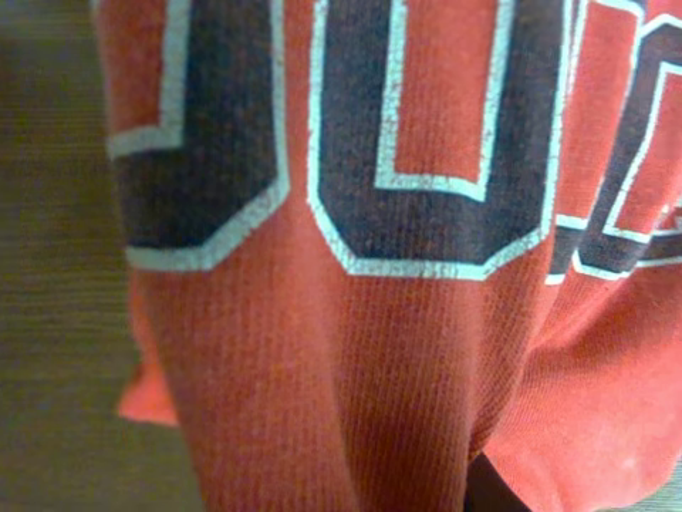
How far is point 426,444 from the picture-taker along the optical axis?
70 millimetres

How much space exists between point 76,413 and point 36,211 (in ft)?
0.406

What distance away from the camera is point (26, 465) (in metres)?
0.292

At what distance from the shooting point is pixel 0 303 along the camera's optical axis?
29.9 centimetres

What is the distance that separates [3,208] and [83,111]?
7.7 cm

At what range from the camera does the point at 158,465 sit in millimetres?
277

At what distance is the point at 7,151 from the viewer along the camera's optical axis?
302mm

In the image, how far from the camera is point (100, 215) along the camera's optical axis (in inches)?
11.39

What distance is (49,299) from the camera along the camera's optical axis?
293 millimetres

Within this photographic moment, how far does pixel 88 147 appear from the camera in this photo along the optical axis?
0.959ft

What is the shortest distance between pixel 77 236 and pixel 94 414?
10.6 cm

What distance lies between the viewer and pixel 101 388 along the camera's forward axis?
0.284m

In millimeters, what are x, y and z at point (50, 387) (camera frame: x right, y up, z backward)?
(-172, -79, -291)

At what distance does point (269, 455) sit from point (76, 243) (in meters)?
0.275

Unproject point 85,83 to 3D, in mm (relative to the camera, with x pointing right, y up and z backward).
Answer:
(-154, 105, -294)

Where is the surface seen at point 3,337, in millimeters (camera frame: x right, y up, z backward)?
(-203, -50, -298)

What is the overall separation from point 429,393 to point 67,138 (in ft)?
0.988
